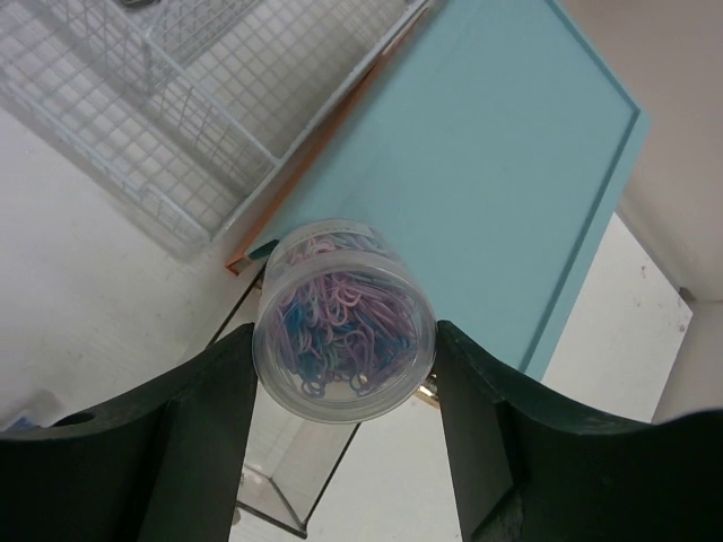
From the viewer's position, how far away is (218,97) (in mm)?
324

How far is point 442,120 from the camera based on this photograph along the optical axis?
227 mm

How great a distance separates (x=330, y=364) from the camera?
145mm

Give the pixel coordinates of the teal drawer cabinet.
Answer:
(475, 158)

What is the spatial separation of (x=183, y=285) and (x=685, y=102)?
457 millimetres

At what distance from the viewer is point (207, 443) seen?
0.098m

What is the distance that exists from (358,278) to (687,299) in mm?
620

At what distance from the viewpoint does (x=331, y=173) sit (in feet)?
0.648

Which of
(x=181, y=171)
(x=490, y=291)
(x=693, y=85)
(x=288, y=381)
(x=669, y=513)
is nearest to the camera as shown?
(x=669, y=513)

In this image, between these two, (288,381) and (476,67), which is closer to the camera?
(288,381)

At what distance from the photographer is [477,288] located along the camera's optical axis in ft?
0.755

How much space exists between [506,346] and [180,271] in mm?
216

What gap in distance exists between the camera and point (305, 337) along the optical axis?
5.62 inches

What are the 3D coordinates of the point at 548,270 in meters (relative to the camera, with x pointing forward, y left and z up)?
(0.254, -0.105, 0.002)

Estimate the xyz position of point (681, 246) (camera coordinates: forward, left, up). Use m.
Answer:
(0.534, -0.384, 0.033)

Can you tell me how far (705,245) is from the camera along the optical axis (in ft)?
1.679

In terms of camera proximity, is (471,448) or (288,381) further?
(288,381)
